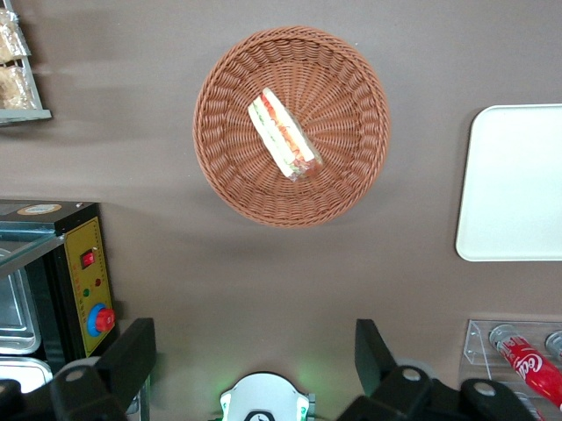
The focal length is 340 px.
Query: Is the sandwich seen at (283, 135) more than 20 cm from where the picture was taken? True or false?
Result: True
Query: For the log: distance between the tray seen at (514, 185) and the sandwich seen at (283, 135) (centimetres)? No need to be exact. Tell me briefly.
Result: Estimated: 40 cm.
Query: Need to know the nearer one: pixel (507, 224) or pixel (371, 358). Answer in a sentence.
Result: Pixel (371, 358) is nearer the lens.
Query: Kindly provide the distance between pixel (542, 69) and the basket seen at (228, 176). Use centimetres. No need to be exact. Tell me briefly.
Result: Around 51 cm.
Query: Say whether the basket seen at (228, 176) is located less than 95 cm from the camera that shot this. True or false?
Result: True
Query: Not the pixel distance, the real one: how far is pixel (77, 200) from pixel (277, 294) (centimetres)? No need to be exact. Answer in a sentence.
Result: The distance is about 40 cm.
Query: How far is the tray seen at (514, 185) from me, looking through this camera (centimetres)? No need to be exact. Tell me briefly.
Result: Roughly 57 cm.
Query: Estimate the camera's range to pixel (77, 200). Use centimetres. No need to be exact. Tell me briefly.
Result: Close to 61 cm.
